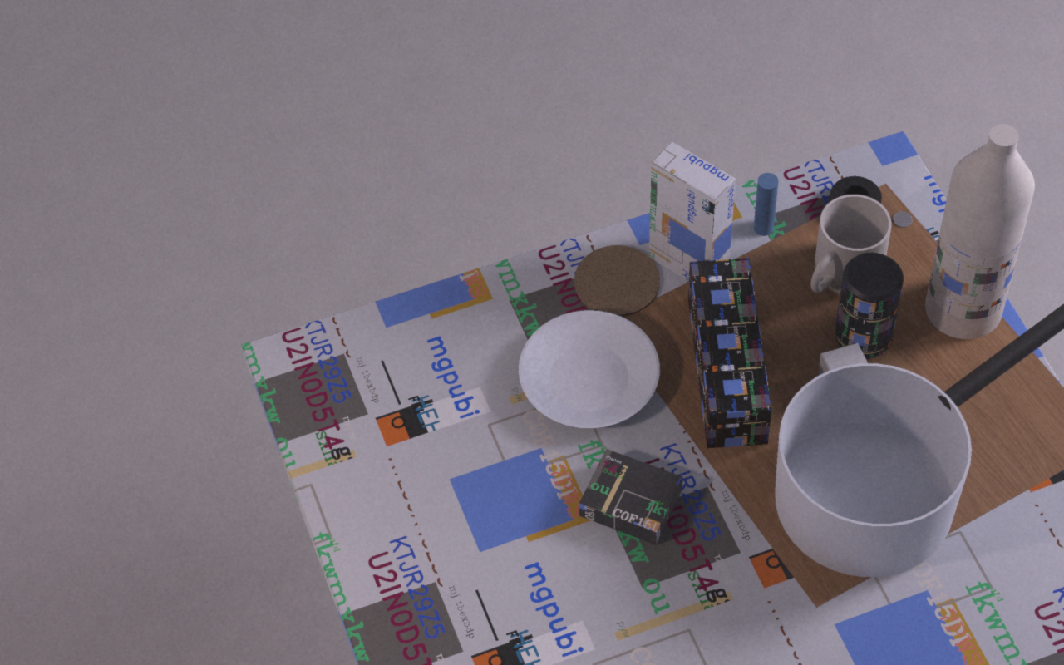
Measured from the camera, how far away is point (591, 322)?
2500 millimetres

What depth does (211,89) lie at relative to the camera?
368.5cm

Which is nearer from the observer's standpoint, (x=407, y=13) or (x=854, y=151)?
(x=854, y=151)

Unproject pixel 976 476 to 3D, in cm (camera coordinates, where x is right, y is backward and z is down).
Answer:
(48.6, -239.0, 15.8)

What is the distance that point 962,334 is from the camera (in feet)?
8.157

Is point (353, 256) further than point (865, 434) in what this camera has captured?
Yes

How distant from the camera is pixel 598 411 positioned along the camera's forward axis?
8.024 feet

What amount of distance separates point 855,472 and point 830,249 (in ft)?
0.861

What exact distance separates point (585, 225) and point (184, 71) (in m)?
0.758

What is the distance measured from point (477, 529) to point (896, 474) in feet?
1.516

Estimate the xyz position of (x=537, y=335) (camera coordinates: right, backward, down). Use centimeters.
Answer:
(0.6, -248.6, 0.3)

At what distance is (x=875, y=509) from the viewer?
7.762ft

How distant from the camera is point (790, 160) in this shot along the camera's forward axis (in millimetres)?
3561

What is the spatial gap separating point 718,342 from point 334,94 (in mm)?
1428

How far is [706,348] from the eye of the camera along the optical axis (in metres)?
2.409

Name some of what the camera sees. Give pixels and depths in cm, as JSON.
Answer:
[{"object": "mug", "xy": [848, 237], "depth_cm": 256.8}]

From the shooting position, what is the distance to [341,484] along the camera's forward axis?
2.409m
